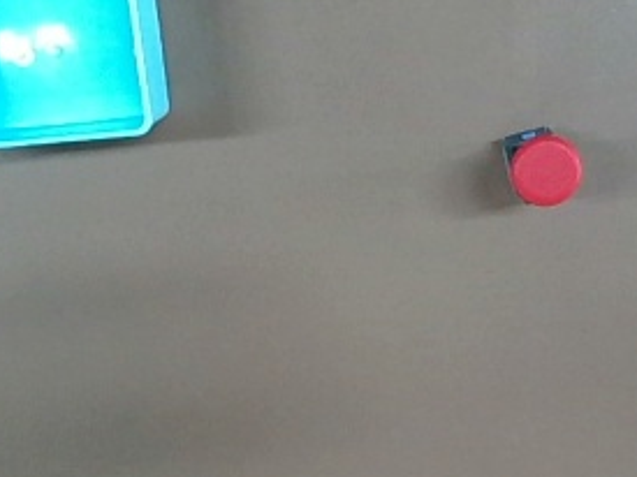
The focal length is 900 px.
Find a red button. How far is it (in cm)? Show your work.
Position in the image: (547, 170)
Edges: (510, 170), (582, 170)
Span in the image = 582 − 510 = 72 px
Physical span ≈ 3.9 cm
Depth = focal length × physical span / span in the image = 900 × 3.9 / 72 = 48.8 cm
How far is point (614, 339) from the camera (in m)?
0.581
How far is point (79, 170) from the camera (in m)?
0.564
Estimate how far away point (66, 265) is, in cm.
57.6
